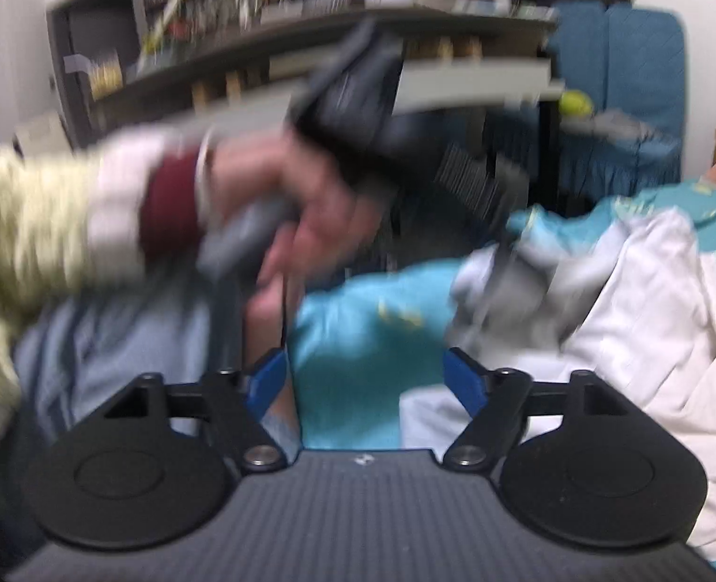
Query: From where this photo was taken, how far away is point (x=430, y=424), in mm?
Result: Depth: 271 mm.
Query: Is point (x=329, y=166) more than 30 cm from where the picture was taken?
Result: nope
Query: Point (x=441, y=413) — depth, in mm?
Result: Roughly 272 mm from the viewpoint.
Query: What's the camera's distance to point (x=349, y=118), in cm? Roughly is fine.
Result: It's about 19 cm away.
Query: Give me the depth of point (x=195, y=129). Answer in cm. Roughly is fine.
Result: It's 60 cm away.
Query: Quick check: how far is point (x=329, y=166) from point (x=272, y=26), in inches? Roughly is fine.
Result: About 20 in apart.
